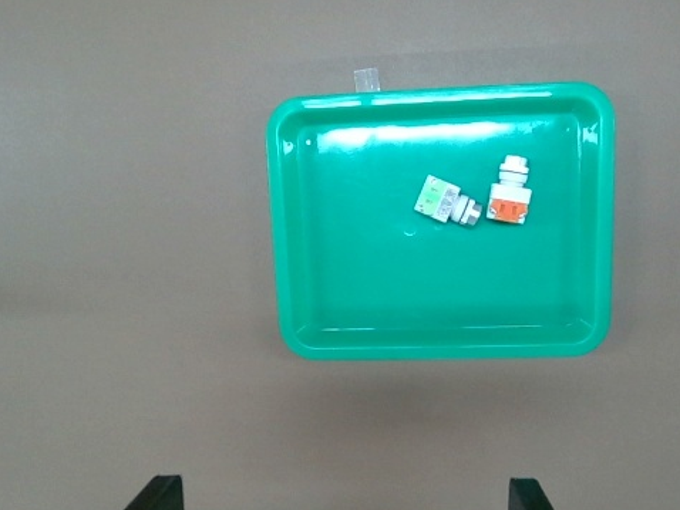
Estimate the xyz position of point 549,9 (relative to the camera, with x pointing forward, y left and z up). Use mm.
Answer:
(518, -199, 233)

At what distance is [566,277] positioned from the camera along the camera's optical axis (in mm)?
544

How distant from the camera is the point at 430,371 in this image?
58.0 cm

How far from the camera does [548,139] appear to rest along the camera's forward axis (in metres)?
0.531

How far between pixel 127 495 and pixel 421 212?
18.91 inches

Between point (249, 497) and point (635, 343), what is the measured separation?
46.1 centimetres

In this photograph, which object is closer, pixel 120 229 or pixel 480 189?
pixel 480 189

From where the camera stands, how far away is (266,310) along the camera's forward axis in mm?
601

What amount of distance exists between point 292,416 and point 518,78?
0.426 meters

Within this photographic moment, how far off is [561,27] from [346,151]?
0.237 meters

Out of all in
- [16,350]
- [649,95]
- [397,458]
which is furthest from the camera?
[16,350]

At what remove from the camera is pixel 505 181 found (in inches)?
20.99

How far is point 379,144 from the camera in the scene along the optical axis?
0.559 meters

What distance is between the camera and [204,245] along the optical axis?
1.978 feet

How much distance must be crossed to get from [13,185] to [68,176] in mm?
66

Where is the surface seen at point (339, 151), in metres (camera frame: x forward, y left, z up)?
(0.566, 0.000, 0.105)

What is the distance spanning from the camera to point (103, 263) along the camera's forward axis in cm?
62.4

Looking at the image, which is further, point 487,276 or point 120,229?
point 120,229

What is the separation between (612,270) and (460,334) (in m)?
0.167

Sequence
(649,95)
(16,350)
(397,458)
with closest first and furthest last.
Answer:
(649,95) → (397,458) → (16,350)

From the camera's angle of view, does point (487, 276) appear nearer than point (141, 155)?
Yes

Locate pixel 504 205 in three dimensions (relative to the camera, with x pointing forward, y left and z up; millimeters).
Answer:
(530, -160, 48)

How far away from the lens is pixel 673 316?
533mm
